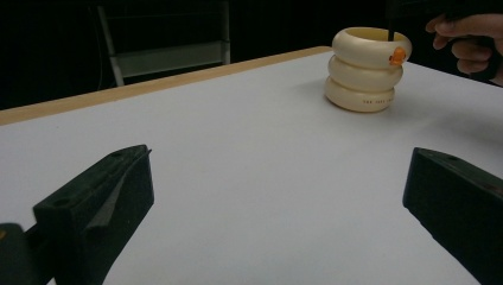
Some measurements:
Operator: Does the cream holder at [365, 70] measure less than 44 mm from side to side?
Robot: no
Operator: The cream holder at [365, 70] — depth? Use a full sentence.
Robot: The camera is separated from the cream holder at [365, 70] by 333 mm.
